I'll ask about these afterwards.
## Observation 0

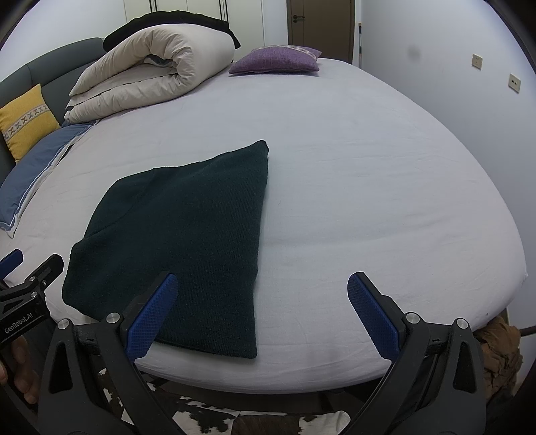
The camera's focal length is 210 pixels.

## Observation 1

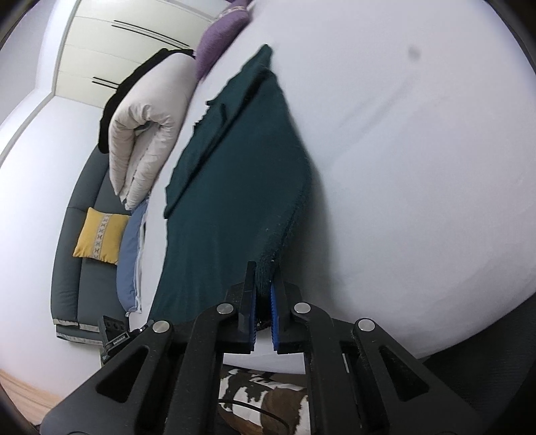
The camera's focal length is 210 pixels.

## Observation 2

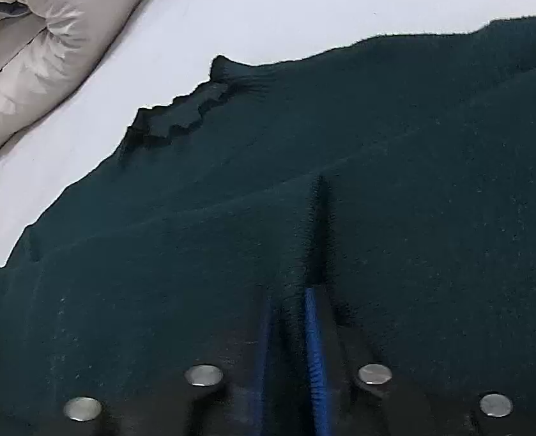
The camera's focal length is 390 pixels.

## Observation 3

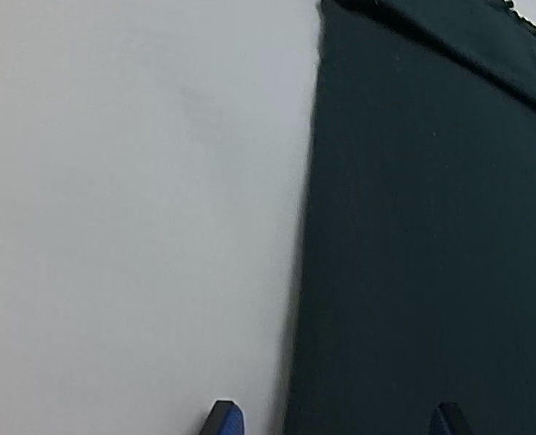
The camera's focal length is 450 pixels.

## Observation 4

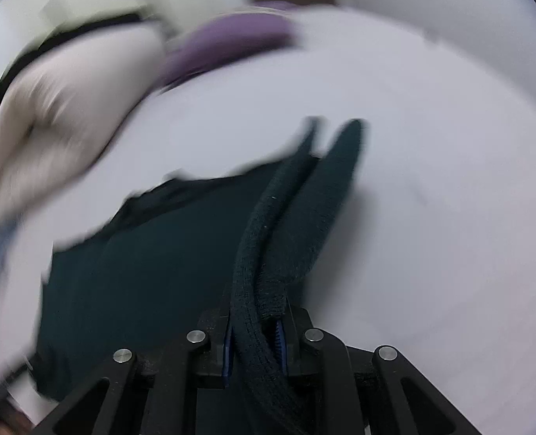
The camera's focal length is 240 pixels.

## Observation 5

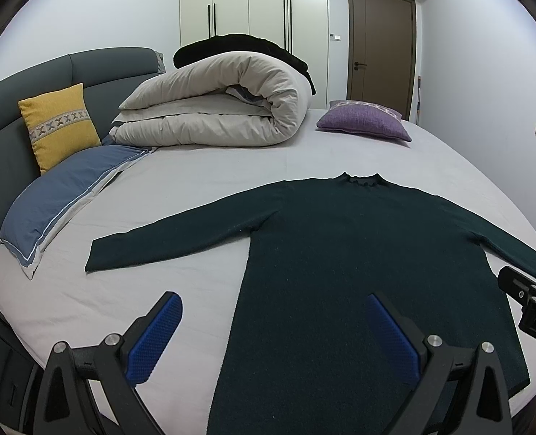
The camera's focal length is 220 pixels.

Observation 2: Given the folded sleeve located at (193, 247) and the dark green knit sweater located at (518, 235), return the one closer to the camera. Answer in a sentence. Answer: Between the folded sleeve located at (193, 247) and the dark green knit sweater located at (518, 235), the one that comes first in depth is the dark green knit sweater.
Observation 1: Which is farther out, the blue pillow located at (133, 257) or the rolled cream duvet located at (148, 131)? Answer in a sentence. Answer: Between the blue pillow located at (133, 257) and the rolled cream duvet located at (148, 131), the greater distance from the camera belongs to the blue pillow.
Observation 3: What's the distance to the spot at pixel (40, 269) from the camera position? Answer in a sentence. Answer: The spot at pixel (40, 269) lies at roughly 5.3 inches from the camera.
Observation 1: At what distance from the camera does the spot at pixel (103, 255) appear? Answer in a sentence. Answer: As far as I can tell, the spot at pixel (103, 255) is 43.8 inches from the camera.
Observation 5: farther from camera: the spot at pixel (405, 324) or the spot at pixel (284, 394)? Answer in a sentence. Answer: From the camera's viewpoint, the farther of the spot at pixel (405, 324) and the spot at pixel (284, 394) is the spot at pixel (284, 394).
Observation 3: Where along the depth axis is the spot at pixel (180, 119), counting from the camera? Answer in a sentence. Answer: The range from the camera to the spot at pixel (180, 119) is 7.3 inches.
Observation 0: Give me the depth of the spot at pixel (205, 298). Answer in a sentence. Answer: The distance from the camera to the spot at pixel (205, 298) is 7.0 inches.
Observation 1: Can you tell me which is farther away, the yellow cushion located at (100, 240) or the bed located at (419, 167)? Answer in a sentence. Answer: Depth comparison of the yellow cushion located at (100, 240) and the bed located at (419, 167): the farther is the yellow cushion.
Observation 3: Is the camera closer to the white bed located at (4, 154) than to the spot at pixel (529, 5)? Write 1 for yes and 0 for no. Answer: 1
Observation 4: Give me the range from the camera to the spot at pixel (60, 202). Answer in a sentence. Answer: The distance from the camera to the spot at pixel (60, 202) is 16.8 inches.
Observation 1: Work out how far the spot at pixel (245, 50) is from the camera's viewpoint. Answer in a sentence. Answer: From where the picture was taken, the spot at pixel (245, 50) is about 17.6 inches away.
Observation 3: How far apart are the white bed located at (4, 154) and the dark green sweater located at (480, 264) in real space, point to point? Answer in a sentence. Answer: As the crow flies, the white bed located at (4, 154) to the dark green sweater located at (480, 264) is 7.9 inches.
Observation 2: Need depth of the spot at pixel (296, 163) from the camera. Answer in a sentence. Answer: The distance between the lens and the spot at pixel (296, 163) is 7.6 inches.
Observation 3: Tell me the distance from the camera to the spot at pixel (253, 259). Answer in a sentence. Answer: As far as I can tell, the spot at pixel (253, 259) is 6.3 inches from the camera.
